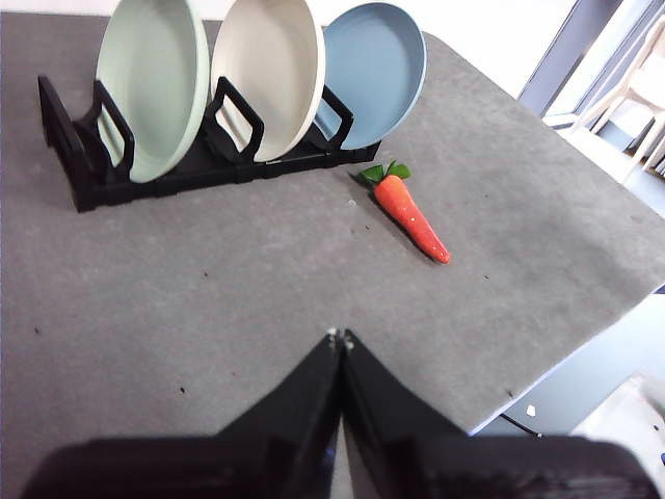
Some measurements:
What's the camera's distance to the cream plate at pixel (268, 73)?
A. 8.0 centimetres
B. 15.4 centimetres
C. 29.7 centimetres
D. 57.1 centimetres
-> D.
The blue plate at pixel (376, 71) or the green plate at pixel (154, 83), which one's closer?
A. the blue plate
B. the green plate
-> B.
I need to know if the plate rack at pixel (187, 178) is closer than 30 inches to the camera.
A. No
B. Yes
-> B.
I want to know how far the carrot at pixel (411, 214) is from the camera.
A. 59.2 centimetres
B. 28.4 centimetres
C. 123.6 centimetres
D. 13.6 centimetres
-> A.
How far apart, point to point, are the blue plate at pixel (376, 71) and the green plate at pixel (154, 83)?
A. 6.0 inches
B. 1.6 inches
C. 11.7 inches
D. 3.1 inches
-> C.
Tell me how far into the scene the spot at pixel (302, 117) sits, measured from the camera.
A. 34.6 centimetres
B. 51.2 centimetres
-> B.
